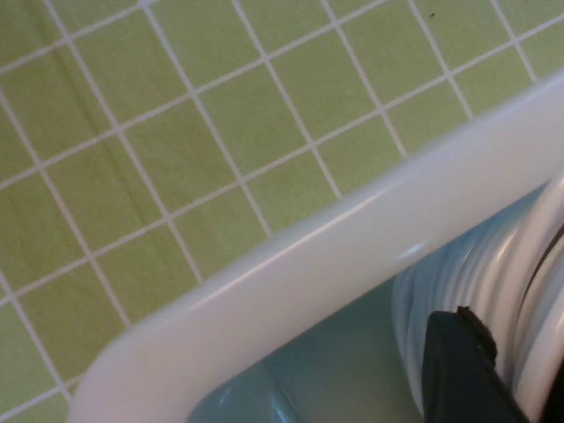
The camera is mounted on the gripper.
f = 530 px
* **the spot at (472, 165) z distance from camera:** 4 inches
* **the spot at (326, 212) camera depth:** 4 inches
* **the spot at (406, 320) depth estimate:** 8 inches
